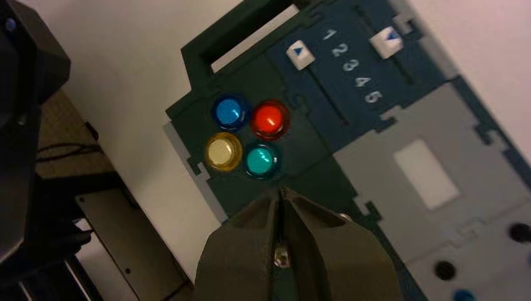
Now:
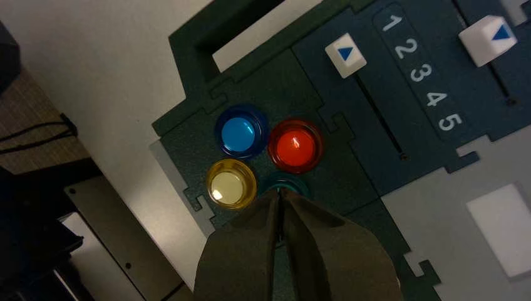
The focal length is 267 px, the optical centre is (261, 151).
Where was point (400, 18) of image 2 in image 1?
[334, 31]
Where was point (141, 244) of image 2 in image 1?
[142, 252]
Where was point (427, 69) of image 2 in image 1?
[355, 62]
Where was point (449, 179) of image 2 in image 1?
[378, 136]
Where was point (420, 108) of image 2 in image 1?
[353, 88]
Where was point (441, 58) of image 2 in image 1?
[362, 55]
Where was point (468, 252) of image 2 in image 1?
[398, 192]
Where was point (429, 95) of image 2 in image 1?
[357, 79]
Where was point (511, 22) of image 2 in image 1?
[401, 31]
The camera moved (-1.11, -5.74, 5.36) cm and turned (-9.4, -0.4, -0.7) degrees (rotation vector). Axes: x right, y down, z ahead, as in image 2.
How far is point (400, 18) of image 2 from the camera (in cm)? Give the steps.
Same point in image 1: (334, 31)
Lens distortion: small
Without the rotation = (334, 31) rotated by (9.4, 0.4, 0.7) degrees = (345, -26)
Shift in x = 345 - 400 = -55 px
Pixels from centre = 345 - 261 = 84 px
Depth = (focal length · move right - pixels from centre · move ahead) / shift = (267 · (-1.11) - 84 · 5.36) / (-55) = (-296.37 - 450.24) / (-55) = -746.61 / (-55) = 13.6 cm
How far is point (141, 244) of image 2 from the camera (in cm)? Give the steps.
Same point in image 1: (142, 252)
Lens distortion: small
Without the rotation = (142, 252) rotated by (9.4, 0.4, 0.7) degrees = (149, 203)
Shift in y = 203 - 244 = -41 px
Pixels from centre = 203 - 151 = 52 px
Depth = (focal length · move down - pixels from centre · move ahead) / shift = (267 · (-5.74) - 52 · 5.36) / (-41) = (-1532.58 - 278.72) / (-41) = -1811.3 / (-41) = 44.2 cm
